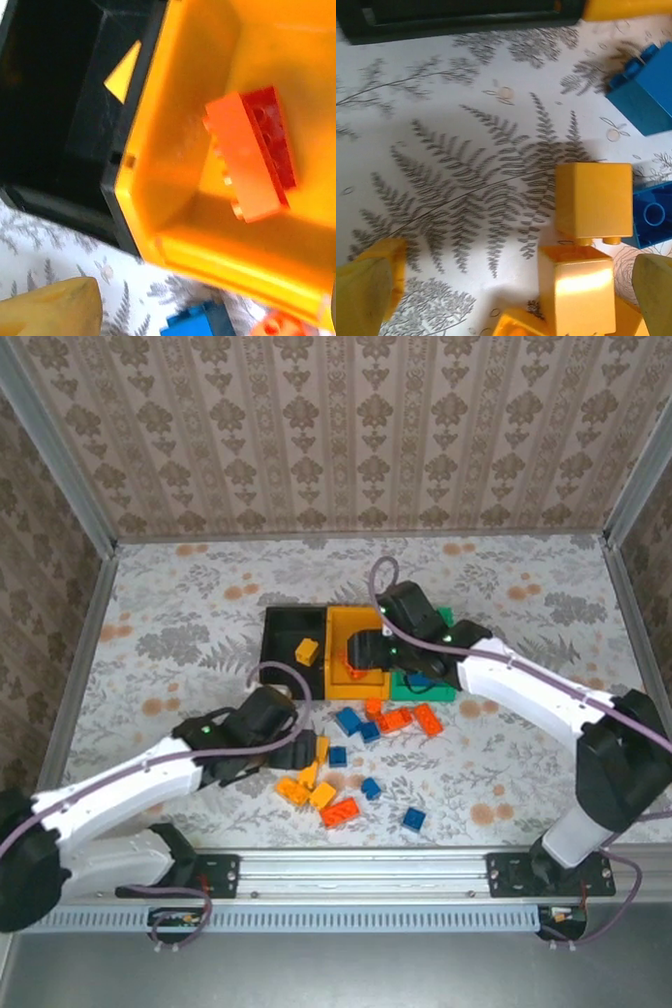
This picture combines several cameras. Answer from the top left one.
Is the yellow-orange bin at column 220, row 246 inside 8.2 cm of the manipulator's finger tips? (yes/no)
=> no
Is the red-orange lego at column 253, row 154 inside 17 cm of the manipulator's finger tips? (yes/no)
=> yes
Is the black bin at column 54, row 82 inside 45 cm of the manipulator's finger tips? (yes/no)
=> yes
